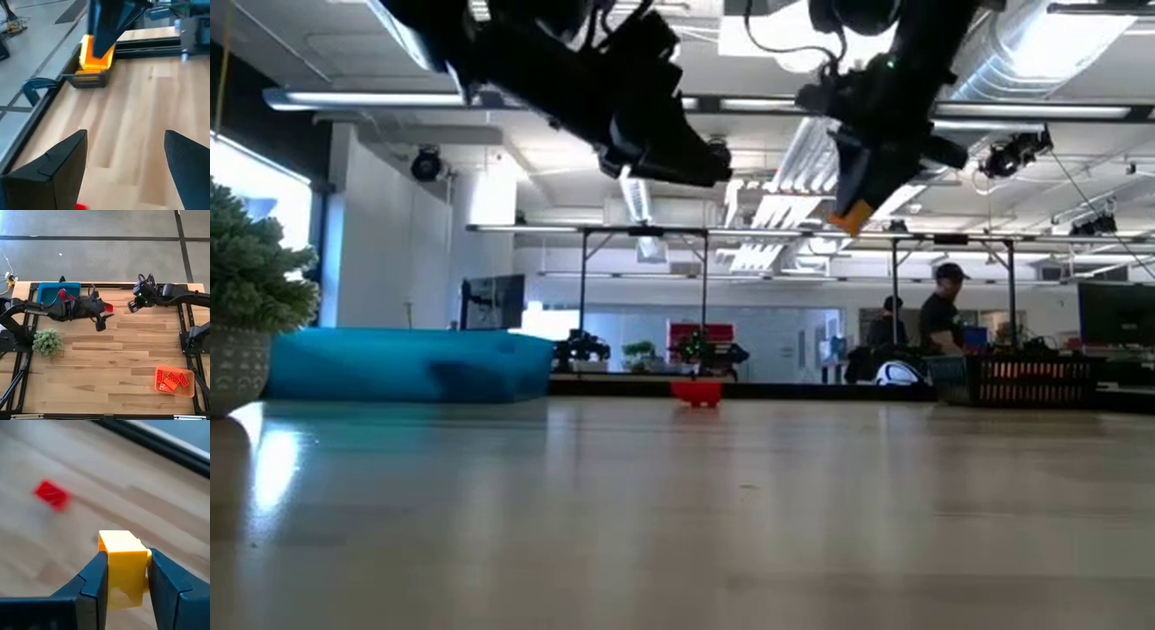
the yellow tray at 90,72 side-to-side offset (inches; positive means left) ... +2.5
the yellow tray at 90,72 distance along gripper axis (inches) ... 14.5
